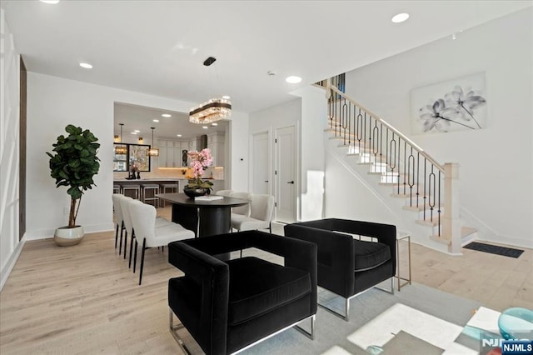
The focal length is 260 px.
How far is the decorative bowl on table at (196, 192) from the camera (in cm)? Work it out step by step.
Opposite edges: (183, 192), (210, 193)
Physical size: about 36.1 cm
Size in pixels = sqrt((210 - 183)^2 + (193 - 192)^2) = 27 px
Distance = focal length * physical size / size in pixels = 260 * 36.1 / 27 = 347.6 cm
